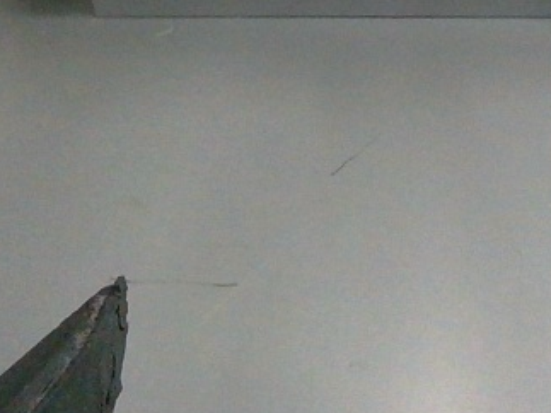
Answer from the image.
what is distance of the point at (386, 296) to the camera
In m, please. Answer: ~0.925 m.
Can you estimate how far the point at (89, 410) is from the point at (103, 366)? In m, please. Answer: ~0.006 m.
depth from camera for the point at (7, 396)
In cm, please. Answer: ~8.1 cm.
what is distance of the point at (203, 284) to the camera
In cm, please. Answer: ~97.1 cm.
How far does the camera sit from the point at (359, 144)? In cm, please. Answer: ~125.2 cm.
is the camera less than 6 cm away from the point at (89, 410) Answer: No.
